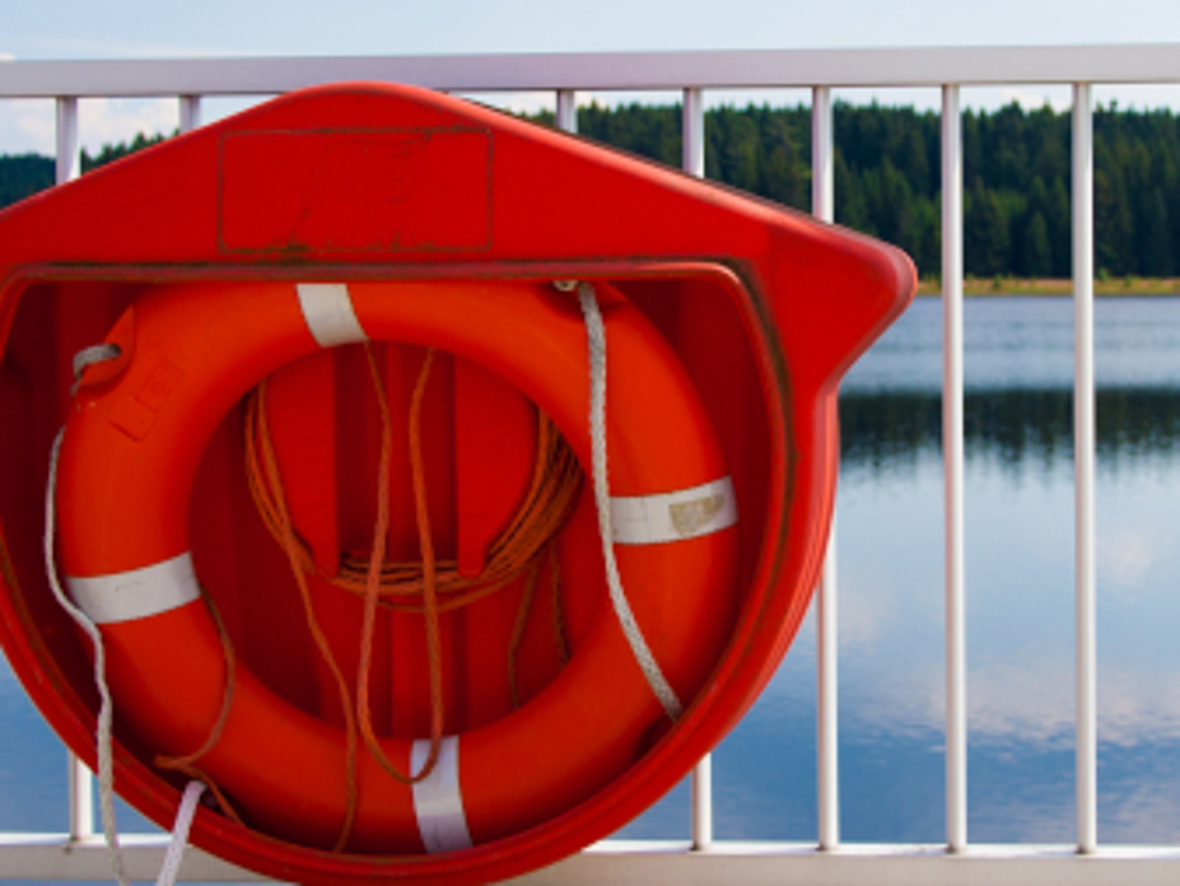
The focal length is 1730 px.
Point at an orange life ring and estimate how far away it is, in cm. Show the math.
Location: (267, 730)
Edges: (57, 499), (730, 604)
Size in pixels = √((730 - 57)² + (604 - 499)²) = 681 px
Physical size ≈ 73.7 cm
Distance from the camera = focal length × physical size / size in pixels = 1730 × 73.7 / 681 = 187.2 cm
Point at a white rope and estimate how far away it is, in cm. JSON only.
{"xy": [106, 698], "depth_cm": 185.9}
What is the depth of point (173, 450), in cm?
188.6
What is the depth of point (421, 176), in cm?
176.7
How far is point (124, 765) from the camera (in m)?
1.882
